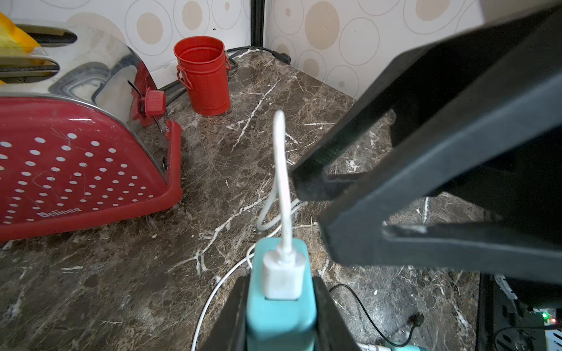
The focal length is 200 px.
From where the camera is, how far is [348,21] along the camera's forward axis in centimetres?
50.0

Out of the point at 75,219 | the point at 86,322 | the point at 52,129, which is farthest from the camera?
the point at 75,219

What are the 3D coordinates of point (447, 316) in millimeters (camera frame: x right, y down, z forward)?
(253, 198, 293)

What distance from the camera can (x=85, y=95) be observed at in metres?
0.189

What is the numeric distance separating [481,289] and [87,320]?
0.572m

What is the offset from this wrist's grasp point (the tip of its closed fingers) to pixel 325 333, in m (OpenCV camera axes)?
(0.015, -0.002, -0.032)

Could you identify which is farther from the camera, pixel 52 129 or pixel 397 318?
pixel 397 318

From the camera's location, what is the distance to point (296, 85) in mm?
547

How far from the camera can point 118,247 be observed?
29.0 centimetres

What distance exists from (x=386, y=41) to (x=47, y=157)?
64.0 centimetres

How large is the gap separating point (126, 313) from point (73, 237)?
5.48 inches

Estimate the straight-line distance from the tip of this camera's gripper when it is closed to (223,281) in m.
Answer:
0.224

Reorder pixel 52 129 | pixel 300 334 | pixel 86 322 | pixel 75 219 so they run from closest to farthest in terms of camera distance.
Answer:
pixel 300 334
pixel 52 129
pixel 86 322
pixel 75 219

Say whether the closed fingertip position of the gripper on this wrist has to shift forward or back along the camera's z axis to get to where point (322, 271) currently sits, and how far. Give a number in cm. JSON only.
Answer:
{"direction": "forward", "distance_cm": 21.0}

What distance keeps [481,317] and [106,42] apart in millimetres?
628

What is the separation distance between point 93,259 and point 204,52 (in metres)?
0.399

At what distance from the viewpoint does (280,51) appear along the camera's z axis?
66.3 centimetres

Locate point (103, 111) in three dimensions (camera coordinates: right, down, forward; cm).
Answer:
(-17.4, -5.9, 19.5)

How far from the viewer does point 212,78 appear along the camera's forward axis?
0.389m

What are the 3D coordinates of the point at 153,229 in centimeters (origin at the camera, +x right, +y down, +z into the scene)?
(-19.7, 8.0, 31.0)

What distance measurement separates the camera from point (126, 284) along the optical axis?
0.268 meters

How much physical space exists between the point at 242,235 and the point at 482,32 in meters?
0.315

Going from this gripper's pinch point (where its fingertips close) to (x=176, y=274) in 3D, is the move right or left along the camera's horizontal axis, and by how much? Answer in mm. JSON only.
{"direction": "left", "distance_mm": 146}

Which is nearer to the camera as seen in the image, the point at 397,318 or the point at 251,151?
the point at 397,318

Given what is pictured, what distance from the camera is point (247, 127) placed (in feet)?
1.460

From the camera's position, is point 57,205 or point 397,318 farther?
point 397,318

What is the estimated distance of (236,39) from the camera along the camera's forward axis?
0.624 m
